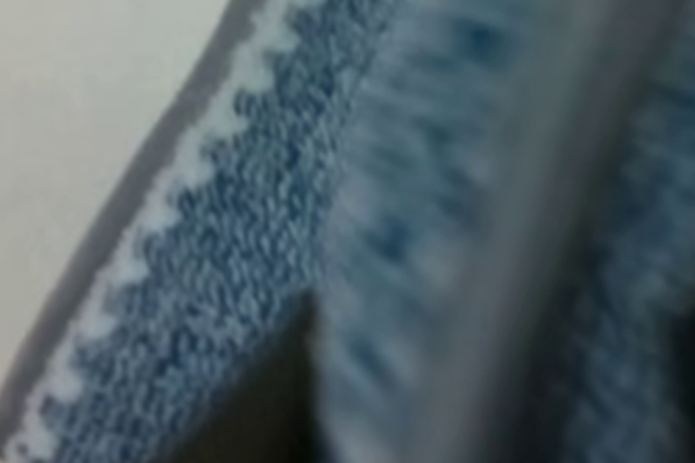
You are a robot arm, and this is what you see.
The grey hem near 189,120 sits 84 mm from the gripper's fingertips.
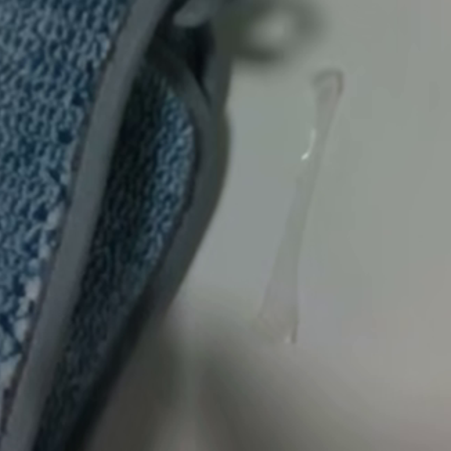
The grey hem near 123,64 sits 70 mm from the gripper's fingertips.
